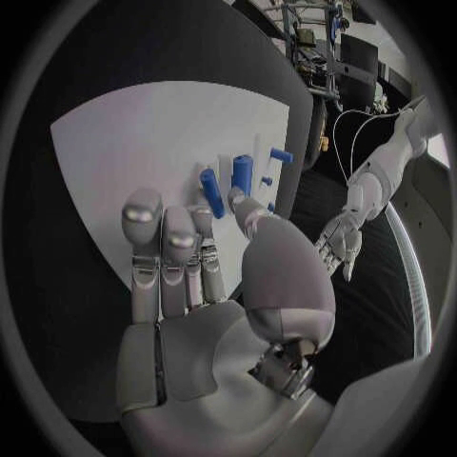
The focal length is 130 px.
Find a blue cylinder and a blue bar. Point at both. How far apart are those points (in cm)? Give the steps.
Blue cylinder: at (208, 180), depth ≈ 11.6 cm
Blue bar: at (283, 156), depth ≈ 20.1 cm
Offset in the image plane ≈ 13.6 cm
Depth offset = 20.1 − 11.6 = 8.5 cm
Distance = √(offset in the image plane² + depth offset²) = √(13.6² + 8.5²) = 16.0 cm
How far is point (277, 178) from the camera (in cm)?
31.5
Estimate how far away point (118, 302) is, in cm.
10.6
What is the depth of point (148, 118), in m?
0.07
